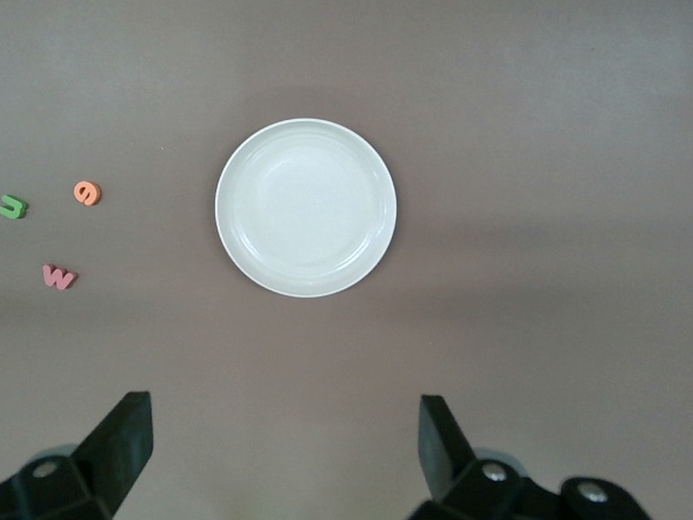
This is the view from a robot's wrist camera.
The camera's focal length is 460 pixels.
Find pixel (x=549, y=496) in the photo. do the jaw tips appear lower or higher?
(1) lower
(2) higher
2
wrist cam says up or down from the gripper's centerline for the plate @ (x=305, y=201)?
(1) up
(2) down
1
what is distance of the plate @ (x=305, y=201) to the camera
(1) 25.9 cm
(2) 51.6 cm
2
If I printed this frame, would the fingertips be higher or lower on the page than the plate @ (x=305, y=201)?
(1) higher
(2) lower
2
